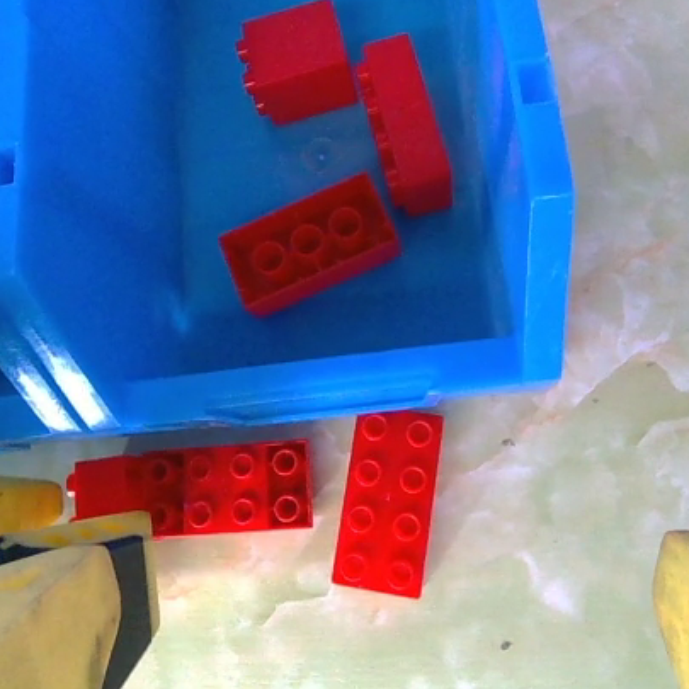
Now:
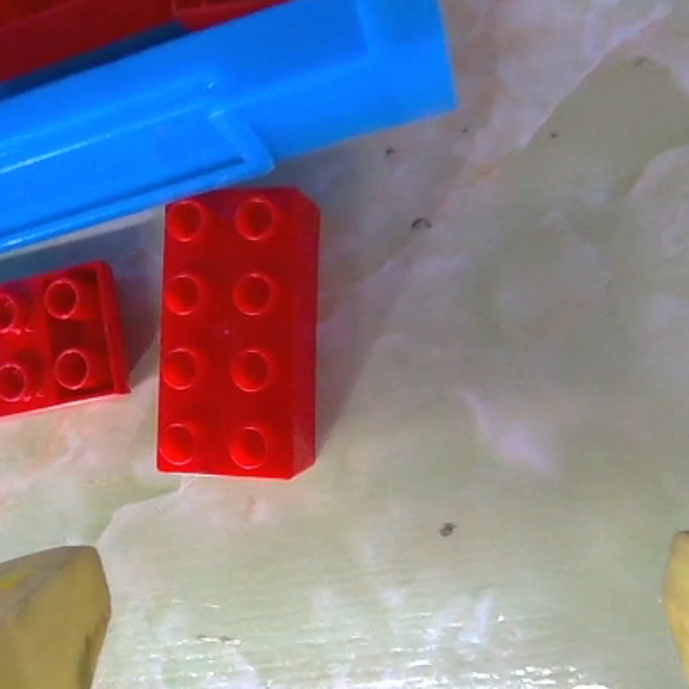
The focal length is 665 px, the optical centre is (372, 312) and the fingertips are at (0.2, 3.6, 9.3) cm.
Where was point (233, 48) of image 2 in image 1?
[449, 358]
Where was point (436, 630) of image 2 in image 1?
out of view
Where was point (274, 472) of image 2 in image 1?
[413, 593]
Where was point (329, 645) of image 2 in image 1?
out of view
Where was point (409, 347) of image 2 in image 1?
[492, 521]
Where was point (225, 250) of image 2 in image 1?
[397, 450]
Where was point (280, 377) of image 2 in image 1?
[423, 533]
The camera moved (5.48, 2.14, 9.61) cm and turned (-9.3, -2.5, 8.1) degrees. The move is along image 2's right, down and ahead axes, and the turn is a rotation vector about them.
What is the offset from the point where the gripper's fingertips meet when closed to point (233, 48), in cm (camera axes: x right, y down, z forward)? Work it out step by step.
Match in image 1: (449, 358)
Lens distortion: small
Corrected for the turn = (449, 358) rotated by (9.3, 2.5, -8.1) degrees = (477, 237)
Shift in x = 477 - 233 = 244 px
Pixels from centre = 477 - 372 = 105 px
Depth = (focal length · move right - pixels from centre · move ahead) / shift = (665 · 5.48 - 105 · 9.61) / 244 = (3644.2 - 1009.05) / 244 = 2635.15 / 244 = 10.8 cm
Right of the camera = (x - centre x) · depth / focal length = (233 - 372) · 10.8 / 665 = -2.3 cm
Down from the camera = (y - centre y) · depth / focal length = (48 - 312) · 10.8 / 665 = -4.3 cm
Offset = (right, down, depth) - fingertips = (-2.3, -4.3, 10.8) - (0.2, 3.6, 9.3) = (-2.5, -7.9, 1.5) cm
Is that point where the fingertips would close? no
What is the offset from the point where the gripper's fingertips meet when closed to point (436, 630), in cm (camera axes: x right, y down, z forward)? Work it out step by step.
Match in image 1: out of view, so can't triangulate
Estimated depth ≈ 15.3 cm
Right of the camera = (x - centre x) · depth / focal length = (436 - 372) · 15.3 / 665 = 1.5 cm
Down from the camera = (y - centre y) · depth / focal length = (630 - 312) · 15.3 / 665 = 7.3 cm
Offset = (right, down, depth) - fingertips = (1.5, 7.3, 15.3) - (0.2, 3.6, 9.3) = (1.3, 3.7, 6.0) cm
Is that point where the fingertips would close? no
